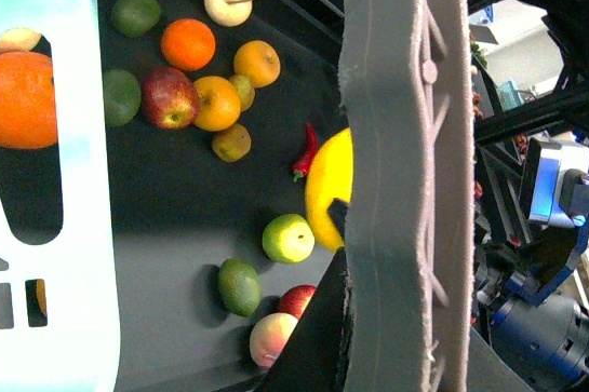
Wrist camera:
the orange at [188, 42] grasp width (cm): 7.7
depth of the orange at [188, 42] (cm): 62.2
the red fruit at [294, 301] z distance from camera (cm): 64.9
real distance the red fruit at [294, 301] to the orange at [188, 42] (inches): 16.3
